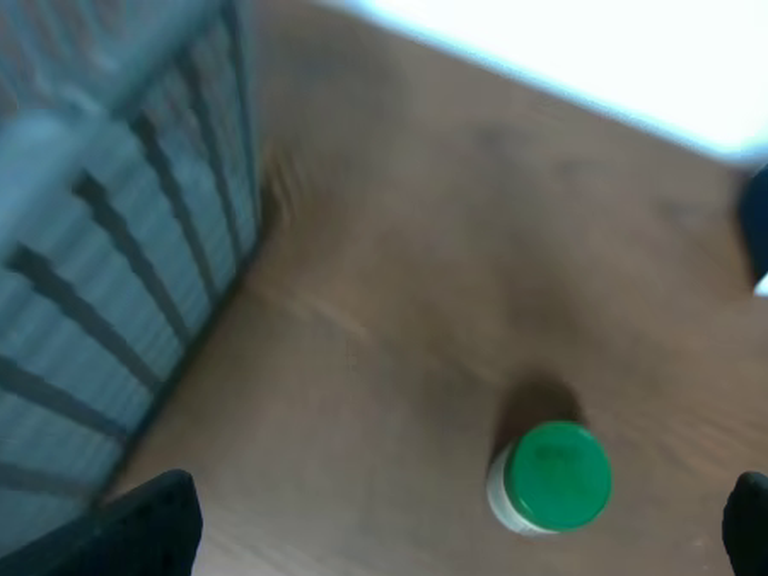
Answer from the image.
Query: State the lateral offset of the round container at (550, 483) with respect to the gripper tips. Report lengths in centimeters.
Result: right by 5.8
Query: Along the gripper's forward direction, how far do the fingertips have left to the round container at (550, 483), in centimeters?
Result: 19.3
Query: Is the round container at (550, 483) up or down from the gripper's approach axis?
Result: down
